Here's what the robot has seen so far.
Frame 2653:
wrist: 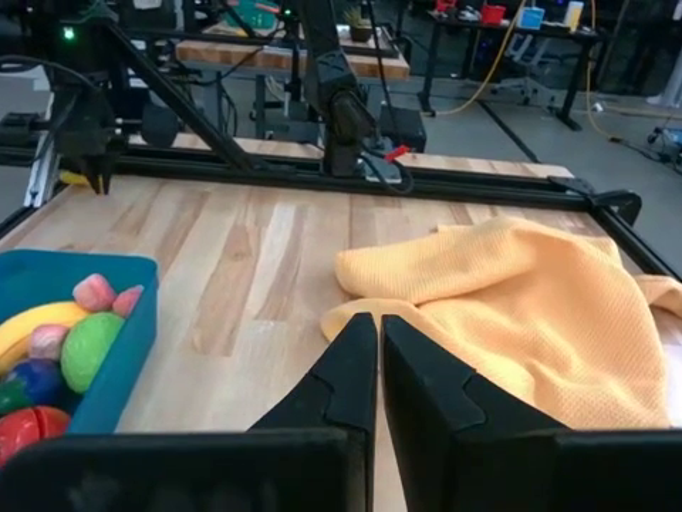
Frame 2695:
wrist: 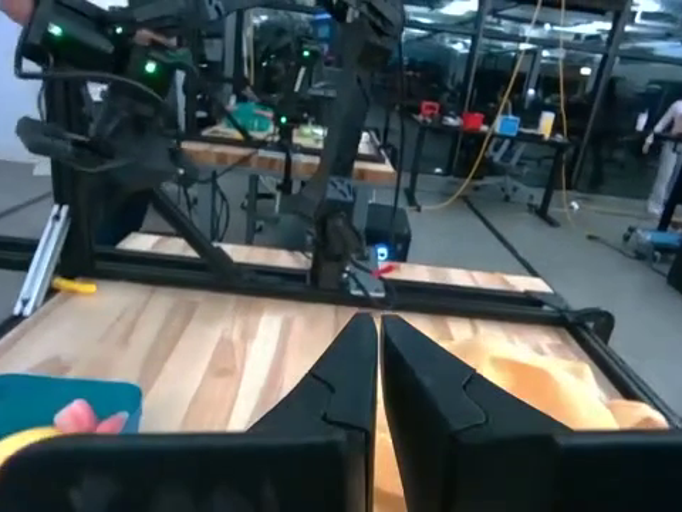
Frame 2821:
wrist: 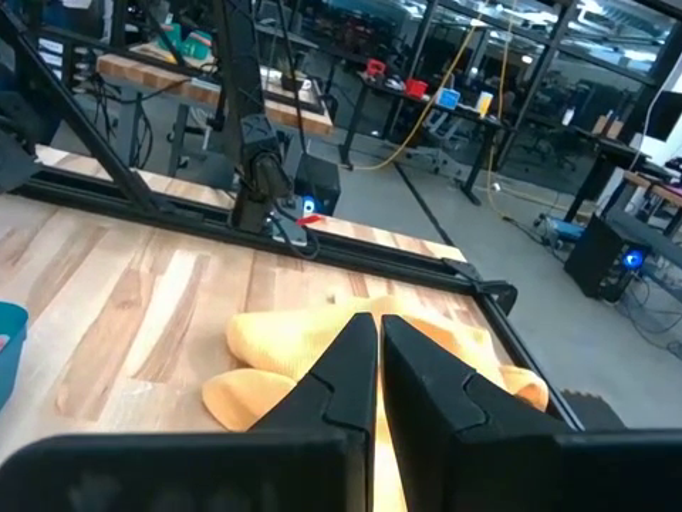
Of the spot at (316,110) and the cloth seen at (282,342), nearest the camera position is the cloth seen at (282,342).
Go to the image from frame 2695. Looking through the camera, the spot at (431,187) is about 4746 mm away.
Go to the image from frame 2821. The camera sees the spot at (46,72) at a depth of 544 mm.
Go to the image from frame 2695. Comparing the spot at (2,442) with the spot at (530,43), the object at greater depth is the spot at (530,43).
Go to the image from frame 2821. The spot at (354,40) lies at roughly 4125 mm from the camera.
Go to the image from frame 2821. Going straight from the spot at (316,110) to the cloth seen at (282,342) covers 1378 mm.
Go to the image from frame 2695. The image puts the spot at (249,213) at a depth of 2835 mm.
